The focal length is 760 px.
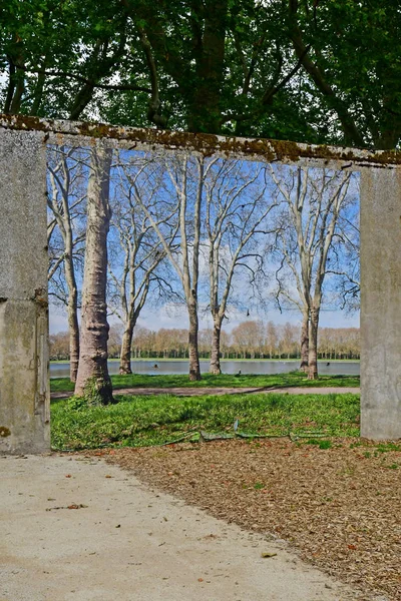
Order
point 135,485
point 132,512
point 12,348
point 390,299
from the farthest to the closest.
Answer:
point 390,299, point 12,348, point 135,485, point 132,512

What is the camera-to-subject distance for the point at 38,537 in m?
5.25

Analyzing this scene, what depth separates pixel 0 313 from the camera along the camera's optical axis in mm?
8492

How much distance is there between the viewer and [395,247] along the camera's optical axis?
10102 mm

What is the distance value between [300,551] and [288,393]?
5.32 meters

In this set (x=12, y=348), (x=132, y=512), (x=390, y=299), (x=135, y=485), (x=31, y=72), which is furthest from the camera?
(x=31, y=72)

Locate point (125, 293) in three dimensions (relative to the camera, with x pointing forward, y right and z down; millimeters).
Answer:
(9422, -928, -81)

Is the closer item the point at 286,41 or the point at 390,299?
the point at 390,299

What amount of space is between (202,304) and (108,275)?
1.26m

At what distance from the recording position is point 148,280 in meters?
9.41

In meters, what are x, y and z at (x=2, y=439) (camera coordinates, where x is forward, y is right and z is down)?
(8.41, -2.20, 1.54)

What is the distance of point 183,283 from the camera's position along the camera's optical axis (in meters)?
9.56

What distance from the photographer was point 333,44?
14266 millimetres

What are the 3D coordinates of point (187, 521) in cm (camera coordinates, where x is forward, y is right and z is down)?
(568, -9, 166)

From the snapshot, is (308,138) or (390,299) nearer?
(390,299)

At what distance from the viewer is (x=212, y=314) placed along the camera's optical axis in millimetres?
9734

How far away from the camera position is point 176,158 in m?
9.53

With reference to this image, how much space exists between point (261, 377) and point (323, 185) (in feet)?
8.97

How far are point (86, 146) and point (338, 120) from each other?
334 inches

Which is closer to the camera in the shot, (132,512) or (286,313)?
(132,512)

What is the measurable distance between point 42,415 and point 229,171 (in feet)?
12.7

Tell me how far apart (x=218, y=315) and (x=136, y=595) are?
5.87m

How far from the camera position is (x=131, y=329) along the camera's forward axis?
9.45 metres
